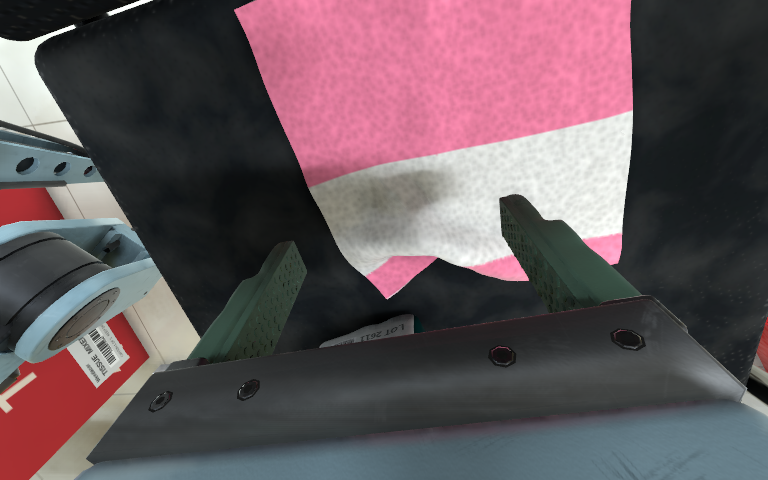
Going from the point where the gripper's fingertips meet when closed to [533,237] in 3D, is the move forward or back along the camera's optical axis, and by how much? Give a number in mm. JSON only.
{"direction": "back", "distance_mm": 45}

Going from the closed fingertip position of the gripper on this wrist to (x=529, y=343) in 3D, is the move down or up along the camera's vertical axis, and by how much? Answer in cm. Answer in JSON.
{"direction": "down", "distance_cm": 2.0}

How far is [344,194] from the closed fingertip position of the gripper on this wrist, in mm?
64

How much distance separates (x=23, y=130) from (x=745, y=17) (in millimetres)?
747

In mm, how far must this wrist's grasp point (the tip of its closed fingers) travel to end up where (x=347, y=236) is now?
66

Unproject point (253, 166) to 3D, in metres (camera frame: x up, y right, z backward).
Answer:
(0.048, -0.085, -0.203)

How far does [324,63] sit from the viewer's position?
0.172 m

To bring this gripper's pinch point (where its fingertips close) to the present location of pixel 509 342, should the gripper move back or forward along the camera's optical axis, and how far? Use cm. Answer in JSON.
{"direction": "back", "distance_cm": 9.5}

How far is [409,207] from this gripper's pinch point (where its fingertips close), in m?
0.045

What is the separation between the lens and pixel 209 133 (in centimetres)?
19.6

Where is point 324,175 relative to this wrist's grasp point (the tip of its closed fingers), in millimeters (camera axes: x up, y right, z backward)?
(39, -43, -41)

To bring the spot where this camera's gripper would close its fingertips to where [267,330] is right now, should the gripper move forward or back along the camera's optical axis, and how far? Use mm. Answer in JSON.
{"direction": "back", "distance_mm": 35}

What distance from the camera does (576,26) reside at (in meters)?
0.157

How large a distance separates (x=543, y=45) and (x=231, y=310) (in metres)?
0.194

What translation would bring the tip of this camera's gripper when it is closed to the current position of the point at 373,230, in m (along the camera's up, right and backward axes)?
(0.005, -0.013, -0.050)

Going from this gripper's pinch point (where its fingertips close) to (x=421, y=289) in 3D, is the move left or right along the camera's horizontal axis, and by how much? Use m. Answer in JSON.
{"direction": "right", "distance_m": 0.023}

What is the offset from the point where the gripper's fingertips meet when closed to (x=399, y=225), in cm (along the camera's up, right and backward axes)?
(0.8, 0.4, -4.2)

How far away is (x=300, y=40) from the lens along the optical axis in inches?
6.60

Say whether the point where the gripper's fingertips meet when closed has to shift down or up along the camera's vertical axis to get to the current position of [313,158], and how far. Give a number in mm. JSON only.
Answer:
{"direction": "up", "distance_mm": 49}

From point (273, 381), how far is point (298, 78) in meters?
0.165
